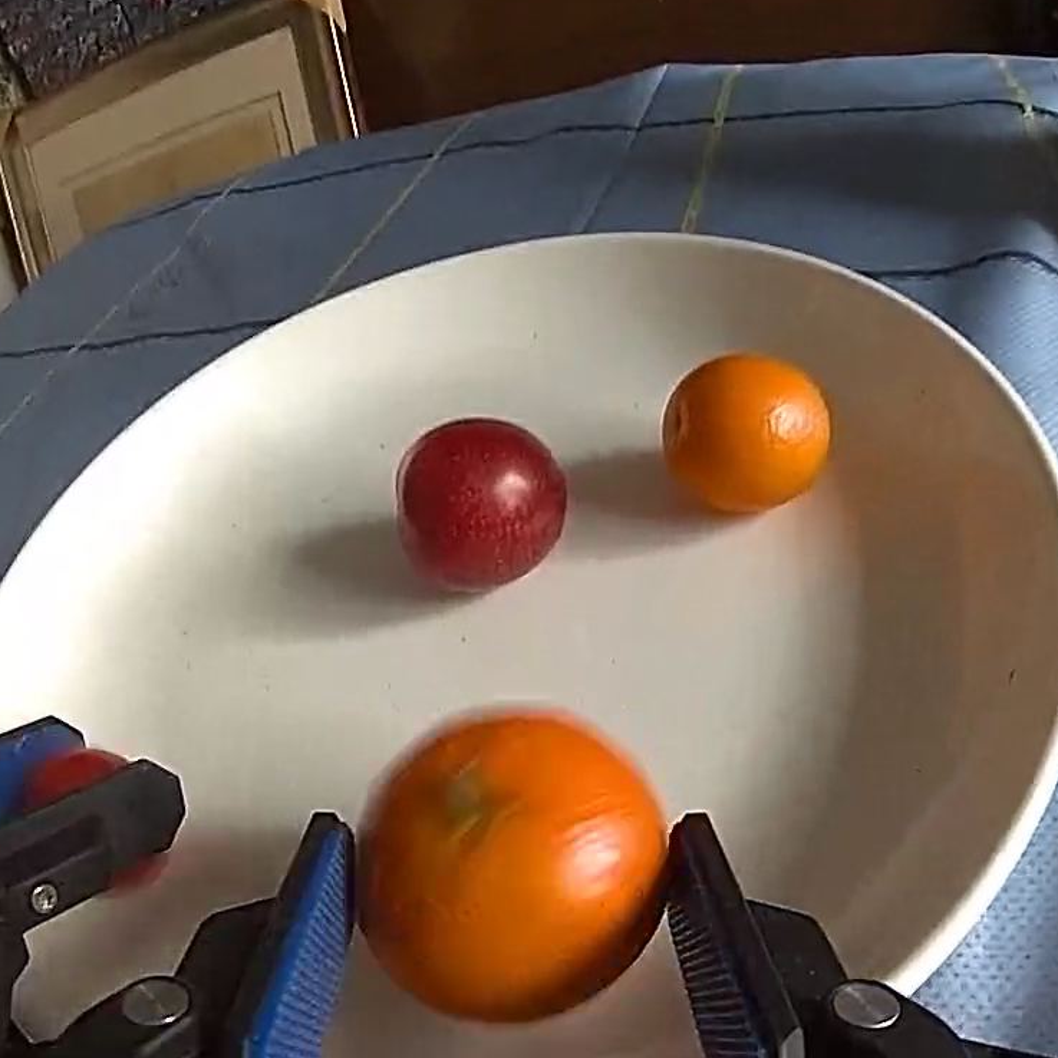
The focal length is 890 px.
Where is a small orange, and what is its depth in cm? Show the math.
Pixel: (748, 422)
Edges: (747, 353), (747, 511)
Span in the image = 511 - 353 = 158 px
Actual span ~ 3.5 cm
Depth = focal length * actual span / span in the image = 890 * 3.5 / 158 = 19.7 cm
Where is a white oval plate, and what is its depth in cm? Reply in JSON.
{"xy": [851, 675], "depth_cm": 16.5}
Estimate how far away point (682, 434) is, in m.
0.188
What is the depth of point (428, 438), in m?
0.192
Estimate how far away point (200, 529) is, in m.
0.250
